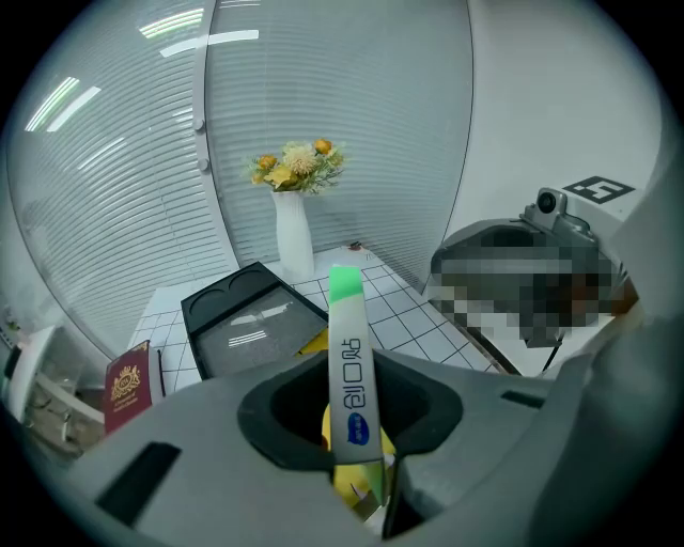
What's the distance from my viewpoint to point (283, 250)? Reply in plain English.
About 39.1cm.
What's the distance from my viewpoint to point (425, 319)? Reply in plain English.
About 33.9cm.
What's the distance from my viewpoint to point (356, 312)? Reply in plain English.
About 9.5cm.
What's the distance from my viewpoint to point (337, 404)? Reply in plain English.
About 6.5cm.
What's the distance from my viewpoint to point (276, 306)? Reply in plain English.
About 28.8cm.
What's the distance from my viewpoint to point (311, 225)? Reply in plain English.
About 55.0cm.
